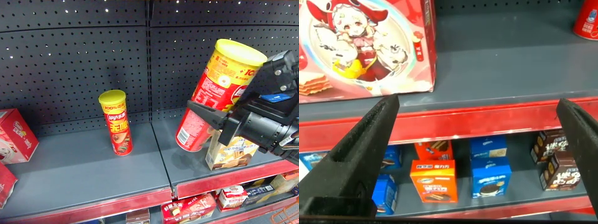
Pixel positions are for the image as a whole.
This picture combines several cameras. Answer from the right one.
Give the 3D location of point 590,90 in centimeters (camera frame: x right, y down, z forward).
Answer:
(19.0, -2.9, 26.3)

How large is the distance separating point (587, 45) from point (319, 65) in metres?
0.404

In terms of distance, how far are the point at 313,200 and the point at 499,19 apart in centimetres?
45.2

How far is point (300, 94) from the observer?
0.869 ft

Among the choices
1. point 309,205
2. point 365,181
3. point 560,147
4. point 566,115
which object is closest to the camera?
point 309,205

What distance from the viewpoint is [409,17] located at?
0.683ft

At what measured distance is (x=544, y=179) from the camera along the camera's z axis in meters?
0.565

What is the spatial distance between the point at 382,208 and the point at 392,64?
0.415 meters

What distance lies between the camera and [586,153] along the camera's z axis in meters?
0.092

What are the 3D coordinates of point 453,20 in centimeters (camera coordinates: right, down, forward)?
(1.0, -19.1, 42.9)

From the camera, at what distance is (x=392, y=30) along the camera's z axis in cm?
21.6

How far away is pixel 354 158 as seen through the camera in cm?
8.2

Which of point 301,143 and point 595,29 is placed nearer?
point 301,143

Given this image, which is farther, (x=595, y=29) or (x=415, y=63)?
(x=595, y=29)

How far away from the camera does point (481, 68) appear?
309 millimetres

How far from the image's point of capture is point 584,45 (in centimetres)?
34.3

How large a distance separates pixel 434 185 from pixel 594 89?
0.386 metres
